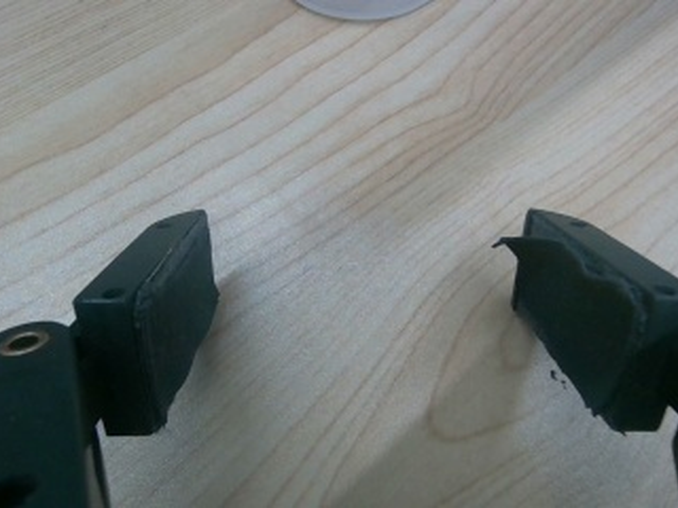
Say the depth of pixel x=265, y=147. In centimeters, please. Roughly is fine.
13 cm
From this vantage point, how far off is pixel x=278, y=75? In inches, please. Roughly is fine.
5 in
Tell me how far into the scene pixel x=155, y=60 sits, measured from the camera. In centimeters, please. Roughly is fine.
14 cm
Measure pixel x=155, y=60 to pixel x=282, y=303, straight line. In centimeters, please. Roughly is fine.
9 cm
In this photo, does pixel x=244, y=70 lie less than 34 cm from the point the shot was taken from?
Yes
